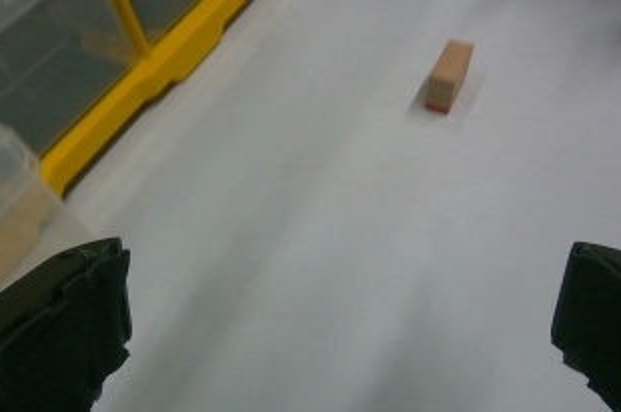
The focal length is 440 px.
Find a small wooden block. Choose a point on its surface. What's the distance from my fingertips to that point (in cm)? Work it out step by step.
Where the fingertips would meet: pixel (337, 269), depth: about 11.4 cm
Small wooden block: pixel (451, 65), depth: about 24.4 cm
Forward = object depth - fingertip depth = 24.4 - 11.4 = 13.0 cm
Right of the fingertips: about 7.5 cm
Down from the fingertips: about -10.6 cm
Straight-line distance = sqrt(forward^2 + right^2 + down^2) = sqrt(13.0^2 + 7.5^2 + (-10.6)^2) = 18.4 cm
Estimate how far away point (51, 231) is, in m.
0.228
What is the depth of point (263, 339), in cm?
19.7
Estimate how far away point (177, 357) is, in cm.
19.7
